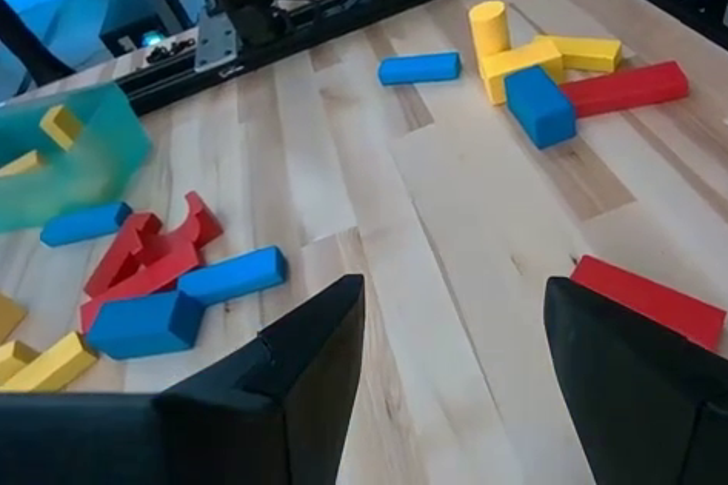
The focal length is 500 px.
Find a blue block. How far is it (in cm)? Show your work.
Location: (540, 107)
Edge pixels: (519, 121), (561, 92)
Size in the image = √((561 - 519)² + (121 - 92)²) = 51 px
Physical size ≈ 3.5 cm
Depth = focal length × physical size / size in the image = 500 × 3.5 / 51 = 34.3 cm
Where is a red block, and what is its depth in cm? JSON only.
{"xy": [694, 317], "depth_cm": 24.3}
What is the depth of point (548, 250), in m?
0.310
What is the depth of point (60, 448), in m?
0.035
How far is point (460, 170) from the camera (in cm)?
37.5
